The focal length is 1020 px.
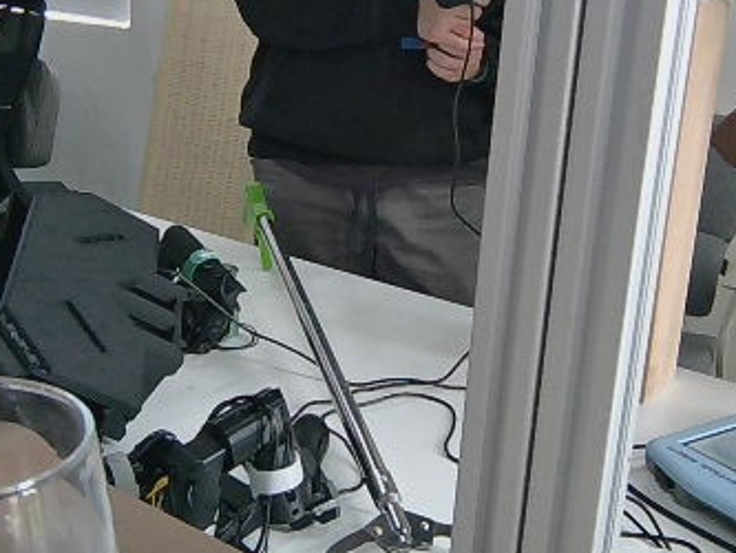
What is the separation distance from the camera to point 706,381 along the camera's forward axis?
1.099 meters

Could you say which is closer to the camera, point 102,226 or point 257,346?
point 102,226

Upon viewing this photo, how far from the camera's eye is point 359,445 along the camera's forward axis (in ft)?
2.706

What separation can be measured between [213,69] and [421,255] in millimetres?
1486

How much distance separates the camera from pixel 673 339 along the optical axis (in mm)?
1067

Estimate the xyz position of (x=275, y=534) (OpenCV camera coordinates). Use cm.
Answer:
(-6.7, 18.6, 75.4)

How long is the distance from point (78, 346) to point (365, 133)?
70.7 cm

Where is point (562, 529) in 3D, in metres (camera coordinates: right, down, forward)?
(0.075, 0.098, 0.403)

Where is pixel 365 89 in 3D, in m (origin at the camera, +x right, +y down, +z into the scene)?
(-0.003, -0.253, 1.368)

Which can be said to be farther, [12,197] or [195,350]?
[195,350]

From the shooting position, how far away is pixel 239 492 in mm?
720

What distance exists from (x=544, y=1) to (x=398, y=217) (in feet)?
3.552

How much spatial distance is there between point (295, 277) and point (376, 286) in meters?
0.239

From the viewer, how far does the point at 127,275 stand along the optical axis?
86.5 centimetres

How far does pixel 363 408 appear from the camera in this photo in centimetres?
97.7

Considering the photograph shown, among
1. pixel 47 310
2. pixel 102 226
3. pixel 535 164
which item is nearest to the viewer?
pixel 535 164

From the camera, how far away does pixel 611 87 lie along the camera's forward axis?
0.351m

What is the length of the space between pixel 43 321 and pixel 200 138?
82.37 inches

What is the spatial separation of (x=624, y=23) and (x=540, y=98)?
40 mm

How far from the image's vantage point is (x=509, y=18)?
359mm

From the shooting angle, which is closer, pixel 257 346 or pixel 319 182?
pixel 257 346

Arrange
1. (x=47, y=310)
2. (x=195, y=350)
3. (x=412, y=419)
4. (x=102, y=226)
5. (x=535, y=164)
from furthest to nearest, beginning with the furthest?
(x=195, y=350), (x=412, y=419), (x=102, y=226), (x=47, y=310), (x=535, y=164)

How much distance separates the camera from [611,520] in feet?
1.320
